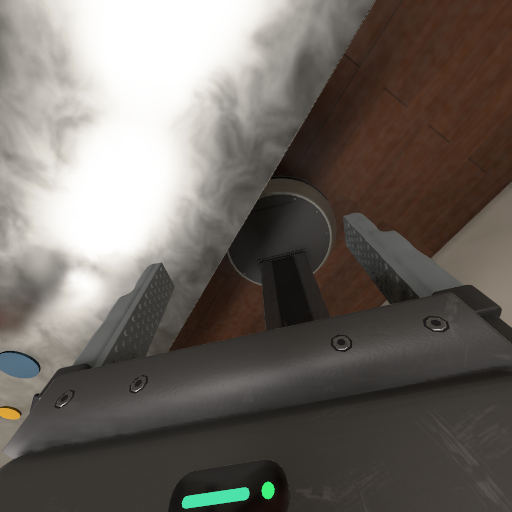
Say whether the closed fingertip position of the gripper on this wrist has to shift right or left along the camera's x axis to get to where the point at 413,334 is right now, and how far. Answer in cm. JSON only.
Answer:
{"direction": "right", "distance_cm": 3.6}

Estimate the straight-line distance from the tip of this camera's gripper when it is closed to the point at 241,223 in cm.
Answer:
24.9

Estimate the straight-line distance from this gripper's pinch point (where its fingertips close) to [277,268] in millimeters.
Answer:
925

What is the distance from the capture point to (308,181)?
1.13 meters

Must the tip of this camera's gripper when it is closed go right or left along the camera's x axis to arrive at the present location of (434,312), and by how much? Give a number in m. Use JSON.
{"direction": "right", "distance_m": 0.043}

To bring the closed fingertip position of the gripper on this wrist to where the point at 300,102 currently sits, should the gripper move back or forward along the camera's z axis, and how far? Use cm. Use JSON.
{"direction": "forward", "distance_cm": 16.4}

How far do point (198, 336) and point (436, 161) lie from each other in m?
1.73

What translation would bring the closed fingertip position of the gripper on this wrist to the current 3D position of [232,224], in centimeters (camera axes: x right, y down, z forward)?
(-3.6, -4.9, 24.3)

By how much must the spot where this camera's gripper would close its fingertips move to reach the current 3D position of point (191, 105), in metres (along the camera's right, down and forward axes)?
(-0.080, -0.189, 0.162)

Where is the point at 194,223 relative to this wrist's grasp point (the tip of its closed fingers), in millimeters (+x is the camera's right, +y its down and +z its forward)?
(-96, -50, 241)

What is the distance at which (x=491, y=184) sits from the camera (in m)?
1.27

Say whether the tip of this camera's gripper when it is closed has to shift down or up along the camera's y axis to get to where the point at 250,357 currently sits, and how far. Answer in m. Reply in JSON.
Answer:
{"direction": "down", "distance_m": 0.026}

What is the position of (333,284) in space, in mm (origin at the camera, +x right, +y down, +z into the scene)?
(484, 178, 1554)

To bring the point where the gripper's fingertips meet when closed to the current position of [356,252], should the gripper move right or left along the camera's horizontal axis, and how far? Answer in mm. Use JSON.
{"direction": "right", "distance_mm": 55}

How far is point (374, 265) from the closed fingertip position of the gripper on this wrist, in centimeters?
6.9

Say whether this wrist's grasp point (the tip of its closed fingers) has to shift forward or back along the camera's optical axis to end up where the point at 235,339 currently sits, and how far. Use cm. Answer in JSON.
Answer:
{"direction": "back", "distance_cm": 8.7}

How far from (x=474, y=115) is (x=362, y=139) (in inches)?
19.45

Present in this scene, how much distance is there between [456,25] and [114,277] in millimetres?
1472

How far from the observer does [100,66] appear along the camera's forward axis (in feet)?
0.96

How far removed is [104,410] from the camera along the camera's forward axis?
58mm
